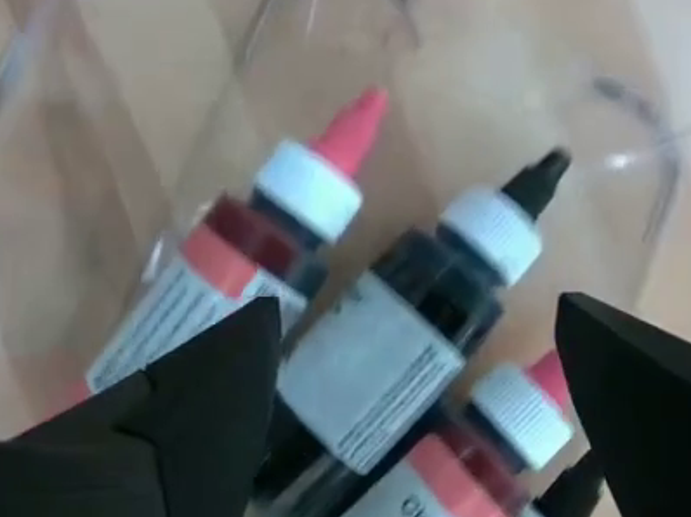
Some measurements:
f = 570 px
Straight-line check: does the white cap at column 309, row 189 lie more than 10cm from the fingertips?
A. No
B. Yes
A
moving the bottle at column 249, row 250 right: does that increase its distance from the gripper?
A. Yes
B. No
B
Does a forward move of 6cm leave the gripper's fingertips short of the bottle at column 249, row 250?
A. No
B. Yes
A
